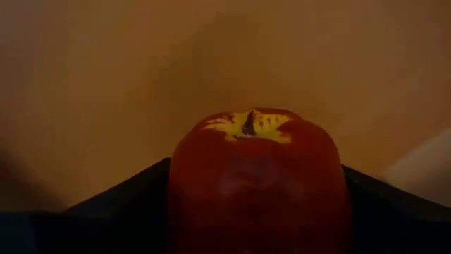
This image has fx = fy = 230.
gap fingertips the red apple near (257,184) ... 1.7 inches
